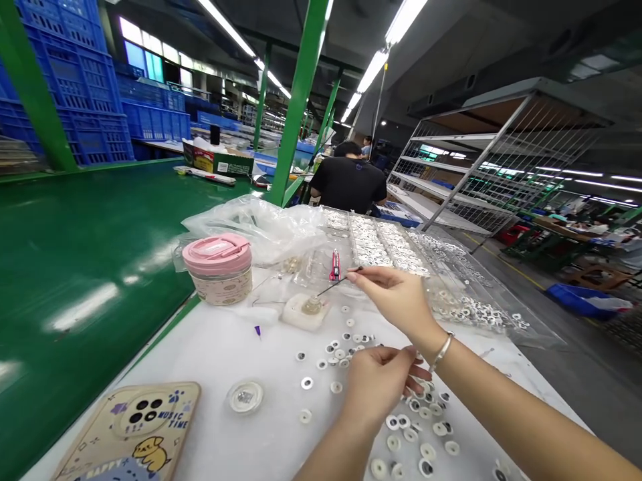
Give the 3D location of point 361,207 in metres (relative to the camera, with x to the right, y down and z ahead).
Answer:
(0.260, -0.276, 1.322)

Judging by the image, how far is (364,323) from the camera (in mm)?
368

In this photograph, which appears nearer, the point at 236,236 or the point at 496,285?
the point at 236,236

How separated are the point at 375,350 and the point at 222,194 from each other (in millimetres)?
1196

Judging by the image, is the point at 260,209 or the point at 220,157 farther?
the point at 220,157

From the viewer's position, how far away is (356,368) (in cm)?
23.5

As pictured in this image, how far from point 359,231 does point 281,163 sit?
36.7cm

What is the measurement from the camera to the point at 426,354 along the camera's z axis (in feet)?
0.684

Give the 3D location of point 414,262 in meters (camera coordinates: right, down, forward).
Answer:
(0.250, 0.077, 0.546)

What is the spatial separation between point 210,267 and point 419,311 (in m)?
0.262

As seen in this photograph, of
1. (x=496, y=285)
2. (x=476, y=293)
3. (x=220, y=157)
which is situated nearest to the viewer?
(x=476, y=293)

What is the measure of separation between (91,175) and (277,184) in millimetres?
806

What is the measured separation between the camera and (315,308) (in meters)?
0.334

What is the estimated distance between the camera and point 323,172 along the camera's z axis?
3.906ft

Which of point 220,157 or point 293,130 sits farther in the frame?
point 220,157

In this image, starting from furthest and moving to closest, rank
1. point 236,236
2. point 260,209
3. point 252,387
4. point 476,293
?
point 476,293, point 260,209, point 236,236, point 252,387

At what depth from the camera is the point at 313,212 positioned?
0.520m

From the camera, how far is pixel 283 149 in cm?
62.6

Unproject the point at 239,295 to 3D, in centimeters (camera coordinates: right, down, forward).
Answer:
(-12.9, 11.5, 34.3)

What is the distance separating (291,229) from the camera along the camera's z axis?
0.453 metres

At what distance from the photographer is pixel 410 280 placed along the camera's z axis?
0.235 m

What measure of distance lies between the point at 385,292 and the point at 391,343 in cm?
18.3

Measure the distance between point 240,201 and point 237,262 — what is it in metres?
0.259
